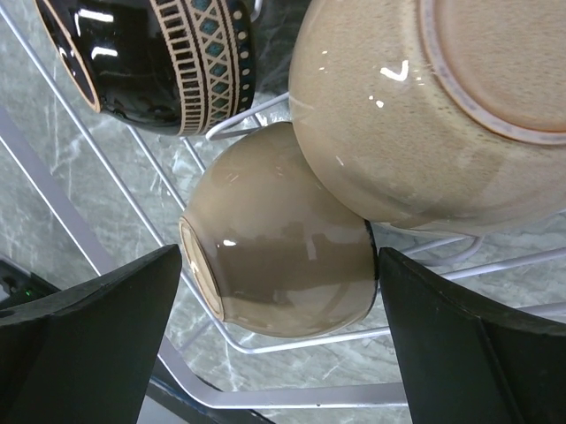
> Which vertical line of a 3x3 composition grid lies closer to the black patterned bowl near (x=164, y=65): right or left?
Left
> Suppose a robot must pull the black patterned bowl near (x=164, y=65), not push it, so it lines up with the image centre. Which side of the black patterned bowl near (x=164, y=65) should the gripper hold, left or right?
Right
